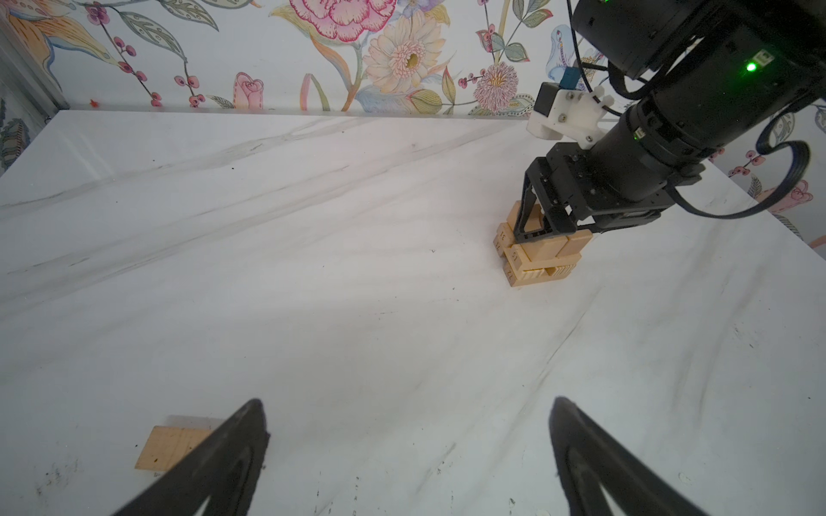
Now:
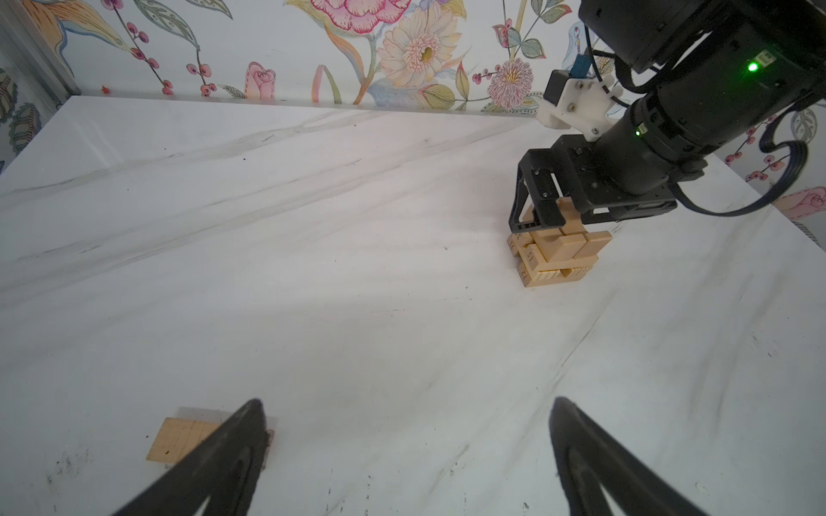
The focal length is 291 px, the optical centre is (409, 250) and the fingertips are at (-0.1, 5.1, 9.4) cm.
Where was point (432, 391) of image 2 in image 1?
[420, 392]
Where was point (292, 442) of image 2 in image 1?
[283, 446]
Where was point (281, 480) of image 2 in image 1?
[273, 483]
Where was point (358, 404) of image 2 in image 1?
[348, 406]
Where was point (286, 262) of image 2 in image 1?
[275, 268]
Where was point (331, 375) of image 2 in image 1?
[322, 378]
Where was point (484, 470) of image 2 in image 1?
[471, 468]
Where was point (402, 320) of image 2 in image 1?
[390, 323]
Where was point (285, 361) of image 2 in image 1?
[276, 366]
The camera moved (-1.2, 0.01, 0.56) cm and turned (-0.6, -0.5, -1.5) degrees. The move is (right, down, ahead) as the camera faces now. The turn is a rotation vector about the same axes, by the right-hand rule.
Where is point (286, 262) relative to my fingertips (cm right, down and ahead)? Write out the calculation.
Same point in image 1: (275, 268)
Lens distortion: small
Without the rotation = (275, 268) rotated by (0.6, 0.5, 1.5) degrees = (278, 261)
Shift in x = 278 − 286 = -8 px, too small to triangulate
Depth by eye ≈ 31.1 cm
Right of the camera = (x − centre x) × depth / focal length = (286 − 409) × 31.1 / 291 = -13.1 cm
Down from the camera = (y − centre y) × depth / focal length = (262 − 250) × 31.1 / 291 = 1.3 cm
From the fingertips = (right, down, depth) − fingertips = (-13.1, 1.3, 31.1) − (-0.1, 5.1, 9.4) = (-13.0, -3.8, 21.7) cm
Between the fingers? no
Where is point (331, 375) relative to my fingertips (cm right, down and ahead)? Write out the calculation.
Same point in image 1: (322, 378)
Lens distortion: small
Without the rotation = (322, 378) rotated by (0.6, 0.5, 1.5) degrees = (322, 372)
Shift in x = 322 − 331 = -9 px, too small to triangulate
Depth by eye ≈ 25.4 cm
Right of the camera ≈ -6.8 cm
Down from the camera ≈ 10.2 cm
From the fingertips = (right, down, depth) − fingertips = (-6.8, 10.2, 25.4) − (-0.1, 5.1, 9.4) = (-6.7, 5.1, 16.0) cm
Between the fingers? no
